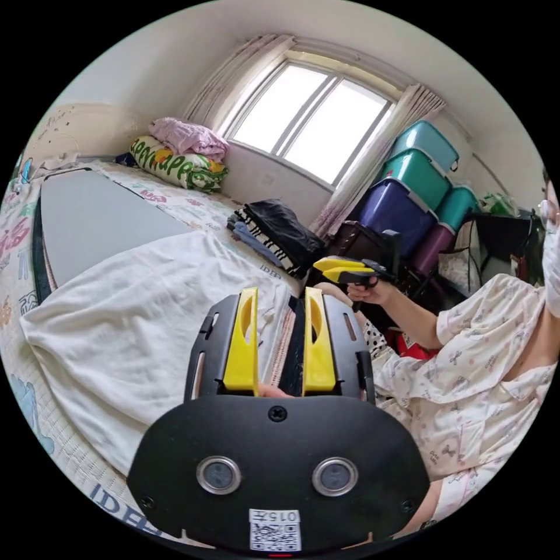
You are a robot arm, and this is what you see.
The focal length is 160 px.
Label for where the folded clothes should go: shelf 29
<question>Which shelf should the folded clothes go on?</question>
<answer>Shelf 29</answer>
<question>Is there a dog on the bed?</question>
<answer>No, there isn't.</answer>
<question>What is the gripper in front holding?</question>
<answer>It doesn't appear to be gripping anything, though the view between its jaws is partly blocked.</answer>
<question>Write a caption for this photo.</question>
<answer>A person in patterned white clothes holds a yellow and black gripper beside a bed in a bright bedroom.</answer>
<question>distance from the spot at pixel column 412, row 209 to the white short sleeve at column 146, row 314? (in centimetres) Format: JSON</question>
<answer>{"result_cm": 161.4}</answer>
